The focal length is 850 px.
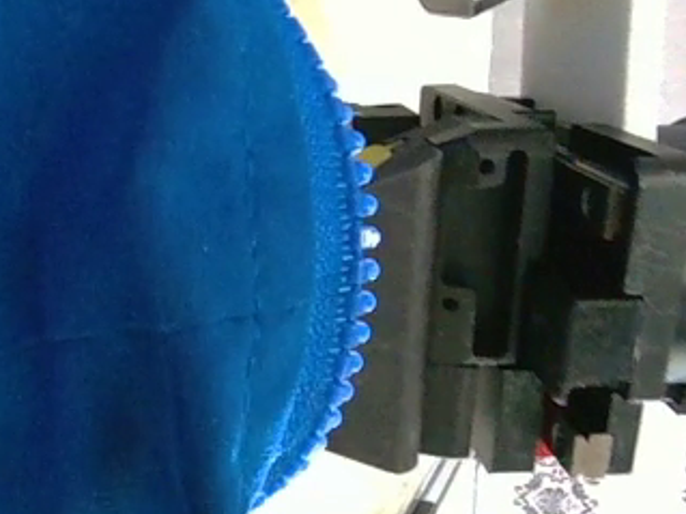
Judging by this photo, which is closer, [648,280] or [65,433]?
[65,433]

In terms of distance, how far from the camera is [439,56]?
51.3 cm

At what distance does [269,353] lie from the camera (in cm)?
11.5

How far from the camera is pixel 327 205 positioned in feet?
0.41

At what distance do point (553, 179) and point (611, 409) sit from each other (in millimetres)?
43

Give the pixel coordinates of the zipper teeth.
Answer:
(364, 272)

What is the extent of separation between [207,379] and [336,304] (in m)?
0.03

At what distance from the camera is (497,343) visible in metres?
0.17

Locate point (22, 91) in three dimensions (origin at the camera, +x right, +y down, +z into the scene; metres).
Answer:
(-0.048, -0.025, 0.122)

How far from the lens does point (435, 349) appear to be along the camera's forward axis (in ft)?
0.54

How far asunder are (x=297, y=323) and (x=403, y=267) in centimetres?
4.1

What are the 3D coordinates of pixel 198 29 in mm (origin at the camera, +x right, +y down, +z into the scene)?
(-21, -32, 119)

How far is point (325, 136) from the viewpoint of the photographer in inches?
4.96

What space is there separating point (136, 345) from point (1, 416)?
0.02 metres

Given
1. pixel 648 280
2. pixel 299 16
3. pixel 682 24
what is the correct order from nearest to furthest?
1. pixel 648 280
2. pixel 299 16
3. pixel 682 24

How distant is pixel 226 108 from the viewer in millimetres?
118

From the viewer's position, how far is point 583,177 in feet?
0.51
